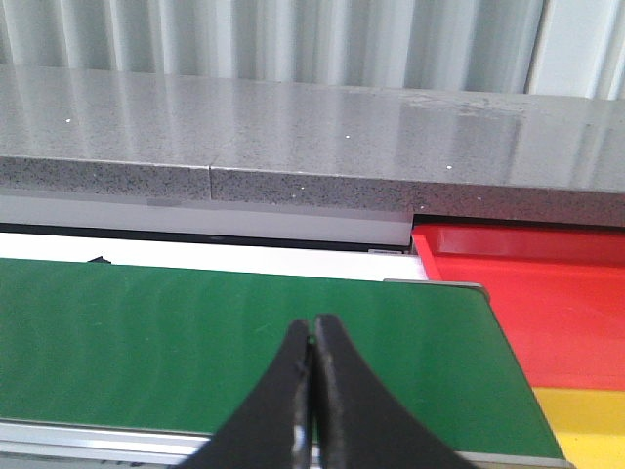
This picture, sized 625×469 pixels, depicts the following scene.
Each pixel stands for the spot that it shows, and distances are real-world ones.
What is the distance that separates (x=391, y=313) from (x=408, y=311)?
0.013 meters

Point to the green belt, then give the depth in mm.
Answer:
[196, 342], 293 mm

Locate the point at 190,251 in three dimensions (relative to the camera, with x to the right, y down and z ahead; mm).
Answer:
(-132, 32, 535)

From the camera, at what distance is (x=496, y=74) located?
40.71 inches

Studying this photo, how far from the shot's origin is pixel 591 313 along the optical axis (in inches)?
18.22

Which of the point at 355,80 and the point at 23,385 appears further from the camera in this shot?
the point at 355,80

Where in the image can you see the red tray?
(547, 294)

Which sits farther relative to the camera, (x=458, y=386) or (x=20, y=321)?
(x=20, y=321)

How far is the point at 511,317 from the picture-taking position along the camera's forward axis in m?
0.451

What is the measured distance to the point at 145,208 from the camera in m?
0.541

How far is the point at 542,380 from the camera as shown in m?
0.331

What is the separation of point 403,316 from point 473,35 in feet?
2.847

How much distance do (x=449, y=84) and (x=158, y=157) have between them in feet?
2.455

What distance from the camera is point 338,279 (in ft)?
1.190

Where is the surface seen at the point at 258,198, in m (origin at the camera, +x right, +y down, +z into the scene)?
(-0.055, -0.026, 0.517)

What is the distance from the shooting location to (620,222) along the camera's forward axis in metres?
0.508

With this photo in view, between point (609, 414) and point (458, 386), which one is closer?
point (458, 386)

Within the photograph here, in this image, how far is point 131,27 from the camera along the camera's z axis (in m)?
1.058

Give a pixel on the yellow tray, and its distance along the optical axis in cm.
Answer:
(586, 421), 32.7 cm
